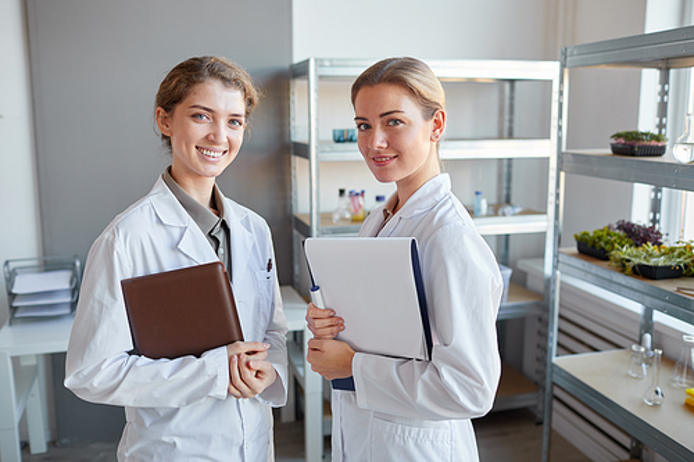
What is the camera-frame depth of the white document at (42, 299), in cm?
236.1
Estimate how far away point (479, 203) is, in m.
2.85
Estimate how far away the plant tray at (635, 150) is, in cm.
199.7
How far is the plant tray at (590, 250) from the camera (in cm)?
224.8
